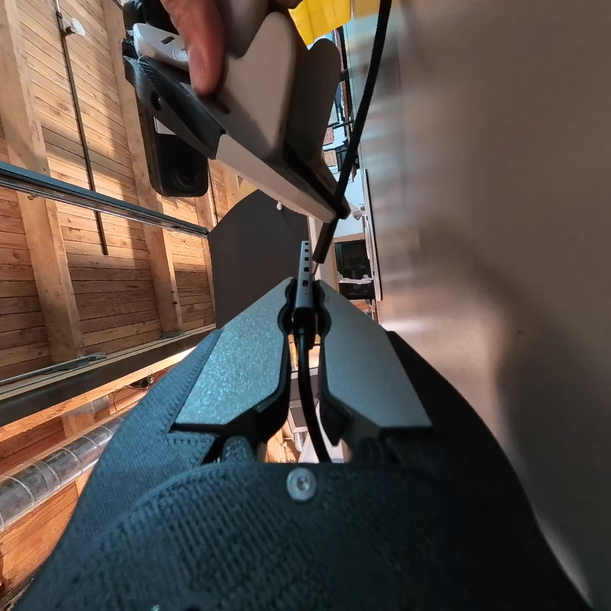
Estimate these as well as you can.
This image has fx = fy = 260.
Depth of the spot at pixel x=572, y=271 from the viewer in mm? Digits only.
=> 36
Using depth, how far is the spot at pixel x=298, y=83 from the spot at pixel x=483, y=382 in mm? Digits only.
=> 154
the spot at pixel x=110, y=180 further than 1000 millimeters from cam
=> Yes.
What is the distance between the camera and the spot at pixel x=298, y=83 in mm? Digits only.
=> 129
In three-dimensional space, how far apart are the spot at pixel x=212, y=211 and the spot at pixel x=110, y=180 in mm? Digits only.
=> 1649
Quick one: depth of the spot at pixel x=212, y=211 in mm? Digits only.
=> 4509
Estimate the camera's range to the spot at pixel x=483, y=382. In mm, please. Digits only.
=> 70
